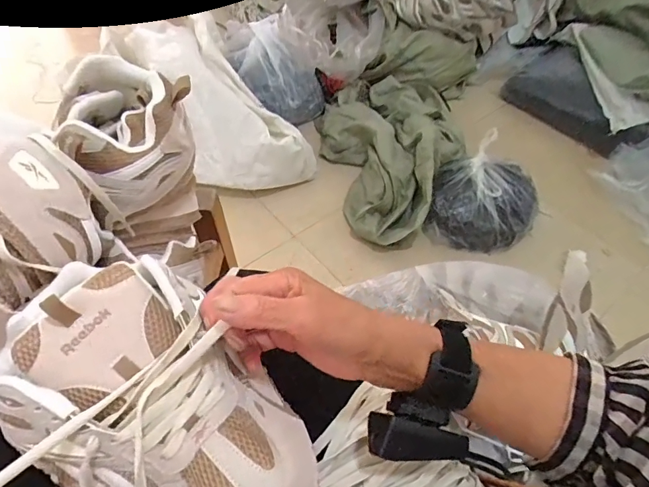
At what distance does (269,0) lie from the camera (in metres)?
1.70

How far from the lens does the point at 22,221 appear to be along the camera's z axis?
1.021ft

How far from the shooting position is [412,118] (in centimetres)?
112.3

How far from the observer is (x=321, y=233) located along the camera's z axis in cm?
109.7

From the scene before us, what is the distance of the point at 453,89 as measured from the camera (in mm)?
1414

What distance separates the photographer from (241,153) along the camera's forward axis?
42.94 inches

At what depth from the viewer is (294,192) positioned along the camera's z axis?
1156mm

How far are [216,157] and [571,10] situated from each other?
4.223 ft

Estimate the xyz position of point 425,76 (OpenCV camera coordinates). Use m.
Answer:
(0.327, -0.539, 1.372)

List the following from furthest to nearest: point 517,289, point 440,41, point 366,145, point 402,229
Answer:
point 440,41
point 366,145
point 402,229
point 517,289

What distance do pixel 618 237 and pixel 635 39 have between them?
59.9 centimetres

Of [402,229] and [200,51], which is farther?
[200,51]

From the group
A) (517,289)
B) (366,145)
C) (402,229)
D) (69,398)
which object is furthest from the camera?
(366,145)

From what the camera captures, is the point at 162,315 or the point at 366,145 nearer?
the point at 162,315

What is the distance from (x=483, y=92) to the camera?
142.0 cm

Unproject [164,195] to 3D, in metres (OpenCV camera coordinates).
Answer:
(-0.155, -0.047, 0.413)

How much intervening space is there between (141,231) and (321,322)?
264 millimetres

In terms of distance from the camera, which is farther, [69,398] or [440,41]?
[440,41]

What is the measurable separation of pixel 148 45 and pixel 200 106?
224 mm

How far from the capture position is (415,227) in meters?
0.99

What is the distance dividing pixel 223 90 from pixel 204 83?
2.12 inches

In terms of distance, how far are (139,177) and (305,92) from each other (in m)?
0.94

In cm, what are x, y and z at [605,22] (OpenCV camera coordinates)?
(89.0, -70.0, 134.8)
